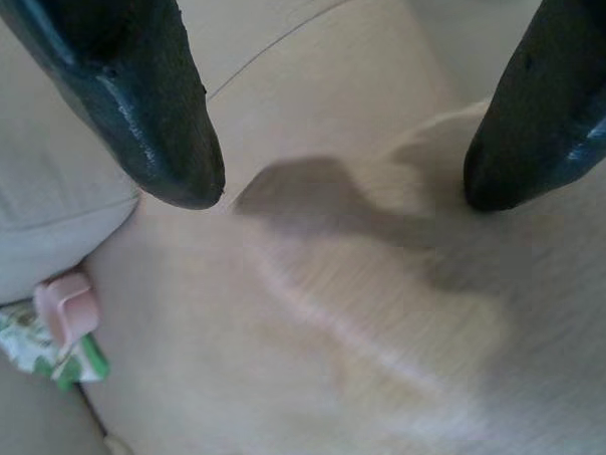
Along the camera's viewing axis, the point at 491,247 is 89 mm out.
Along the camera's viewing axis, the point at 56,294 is 427 mm out.
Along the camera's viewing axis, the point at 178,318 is 365 mm out.
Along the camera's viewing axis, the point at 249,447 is 360 mm out.
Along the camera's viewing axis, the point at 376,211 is 98 mm out.
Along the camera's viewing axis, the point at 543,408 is 84 mm out.
